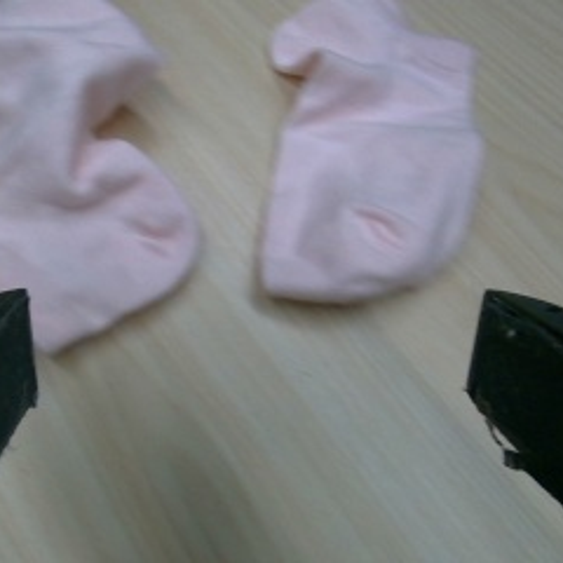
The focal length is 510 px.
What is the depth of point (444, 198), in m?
0.189
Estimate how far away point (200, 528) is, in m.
0.151
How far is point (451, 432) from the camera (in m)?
0.171
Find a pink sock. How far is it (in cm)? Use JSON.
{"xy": [378, 158], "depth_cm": 20.5}
